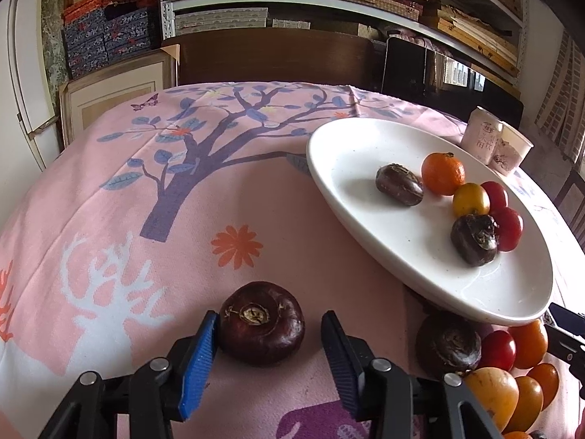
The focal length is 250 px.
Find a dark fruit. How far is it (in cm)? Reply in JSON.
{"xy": [261, 329], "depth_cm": 10.4}
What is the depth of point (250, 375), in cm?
10.9
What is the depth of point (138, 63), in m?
0.696
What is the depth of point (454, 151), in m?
0.226
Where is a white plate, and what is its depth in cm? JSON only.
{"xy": [410, 250], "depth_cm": 14.8}
